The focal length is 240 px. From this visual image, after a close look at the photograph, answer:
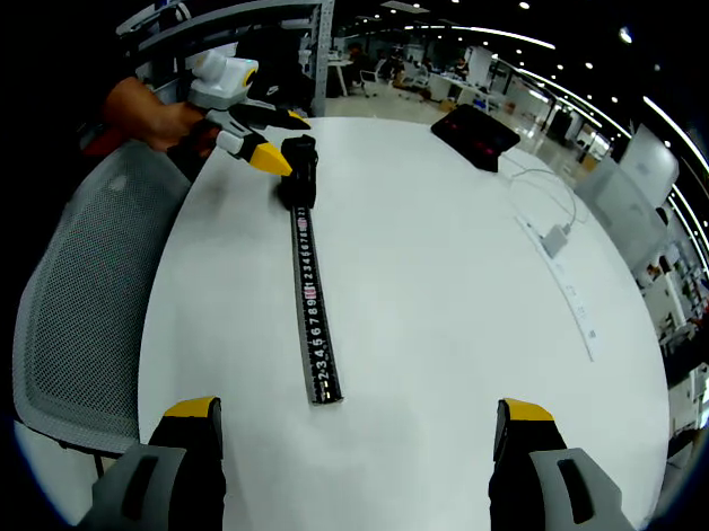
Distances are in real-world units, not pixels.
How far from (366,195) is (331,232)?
9.1 cm

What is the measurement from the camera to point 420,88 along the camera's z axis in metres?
3.478

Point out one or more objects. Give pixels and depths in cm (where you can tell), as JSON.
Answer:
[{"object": "blade", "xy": [309, 302], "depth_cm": 21.6}, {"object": "case", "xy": [298, 168], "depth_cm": 28.0}, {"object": "mesh chair", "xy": [87, 290]}]

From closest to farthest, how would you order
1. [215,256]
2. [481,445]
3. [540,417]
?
1. [540,417]
2. [481,445]
3. [215,256]

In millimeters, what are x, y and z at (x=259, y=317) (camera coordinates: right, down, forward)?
(-91, 48, 212)

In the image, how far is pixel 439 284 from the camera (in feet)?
0.831

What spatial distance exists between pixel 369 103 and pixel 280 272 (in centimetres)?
367.6

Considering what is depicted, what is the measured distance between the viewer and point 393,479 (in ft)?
0.436

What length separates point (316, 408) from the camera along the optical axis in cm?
16.7

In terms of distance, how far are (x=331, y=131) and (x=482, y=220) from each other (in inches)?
14.52

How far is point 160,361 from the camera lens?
0.547 ft

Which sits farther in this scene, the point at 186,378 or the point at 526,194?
the point at 526,194

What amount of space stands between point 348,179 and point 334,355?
0.264m

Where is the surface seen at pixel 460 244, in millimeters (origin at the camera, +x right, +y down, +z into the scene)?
(140, -30, 296)

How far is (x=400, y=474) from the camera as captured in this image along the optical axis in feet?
0.448

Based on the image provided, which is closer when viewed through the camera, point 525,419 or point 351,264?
point 525,419

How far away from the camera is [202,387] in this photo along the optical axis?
16.2 centimetres

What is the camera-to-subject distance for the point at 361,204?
32.1 cm
